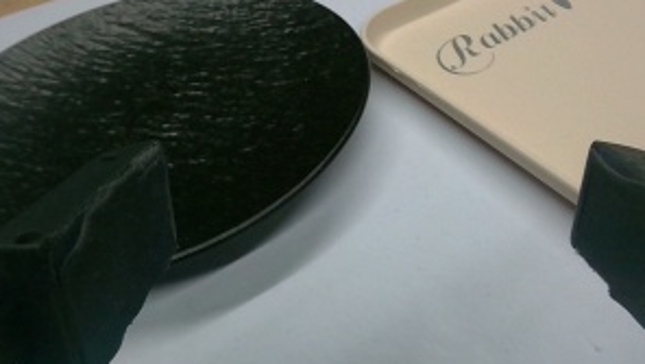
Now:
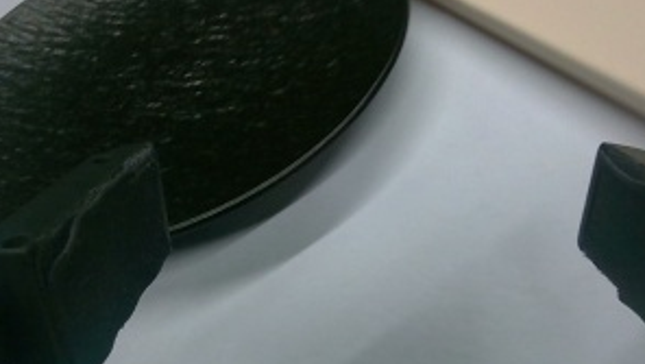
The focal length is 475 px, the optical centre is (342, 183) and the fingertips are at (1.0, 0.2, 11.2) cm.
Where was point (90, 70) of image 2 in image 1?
[73, 113]
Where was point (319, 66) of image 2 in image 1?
[285, 129]
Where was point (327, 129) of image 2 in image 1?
[287, 188]
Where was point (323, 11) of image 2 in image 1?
[295, 80]
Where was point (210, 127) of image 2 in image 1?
[181, 177]
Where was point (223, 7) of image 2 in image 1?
[204, 66]
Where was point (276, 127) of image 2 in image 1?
[241, 182]
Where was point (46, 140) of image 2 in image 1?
[24, 176]
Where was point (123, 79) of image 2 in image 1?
[104, 124]
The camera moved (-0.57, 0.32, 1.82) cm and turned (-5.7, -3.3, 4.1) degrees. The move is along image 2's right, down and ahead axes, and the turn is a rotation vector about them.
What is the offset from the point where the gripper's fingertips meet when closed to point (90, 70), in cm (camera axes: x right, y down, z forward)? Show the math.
Same point in image 1: (73, 113)
Lens distortion: small
With the camera's turn undone = (73, 113) rotated by (5.7, 3.3, -4.1) degrees = (98, 85)
Shift in y = 85 - 70 = 15 px
Pixels from centre = 85 - 183 = -98 px
Depth = (focal length * move down - pixels from centre * move ahead) / shift = (475 * 0.32 - (-98) * 1.82) / 15 = (152 - (-178.36)) / 15 = 330.36 / 15 = 22.0 cm
Right of the camera = (x - centre x) * depth / focal length = (90 - 342) * 22.0 / 475 = -11.7 cm
Down from the camera = (y - centre y) * depth / focal length = (70 - 183) * 22.0 / 475 = -5.2 cm
From the fingertips = (right, down, depth) - fingertips = (-11.7, -5.2, 22.0) - (1.0, 0.2, 11.2) = (-12.7, -5.4, 10.8) cm
Between the fingers? no
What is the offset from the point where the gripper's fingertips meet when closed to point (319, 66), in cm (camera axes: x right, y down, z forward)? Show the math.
Same point in image 1: (285, 129)
Lens distortion: small
With the camera's turn undone = (285, 129) rotated by (5.7, 3.3, -4.1) degrees = (306, 84)
Shift in y = 84 - 66 = 18 px
Pixels from centre = 84 - 183 = -99 px
Depth = (focal length * move down - pixels from centre * move ahead) / shift = (475 * 0.32 - (-99) * 1.82) / 18 = (152 - (-180.18)) / 18 = 332.18 / 18 = 18.5 cm
Right of the camera = (x - centre x) * depth / focal length = (319 - 342) * 18.5 / 475 = -0.9 cm
Down from the camera = (y - centre y) * depth / focal length = (66 - 183) * 18.5 / 475 = -4.6 cm
From the fingertips = (right, down, depth) - fingertips = (-0.9, -4.6, 18.5) - (1.0, 0.2, 11.2) = (-1.9, -4.8, 7.3) cm
Between the fingers? no
